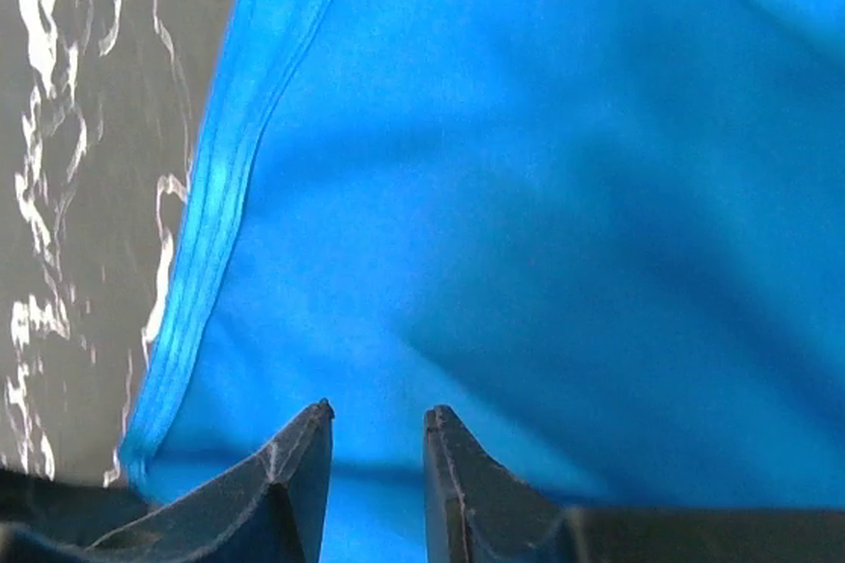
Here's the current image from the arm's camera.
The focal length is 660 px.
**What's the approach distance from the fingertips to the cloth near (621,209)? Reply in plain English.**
Along where the gripper points, the separation between its tips and the cloth near (621,209) is 2.0 cm.

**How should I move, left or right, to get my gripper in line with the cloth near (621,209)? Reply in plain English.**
With the gripper as reference, the cloth near (621,209) sits to the right.

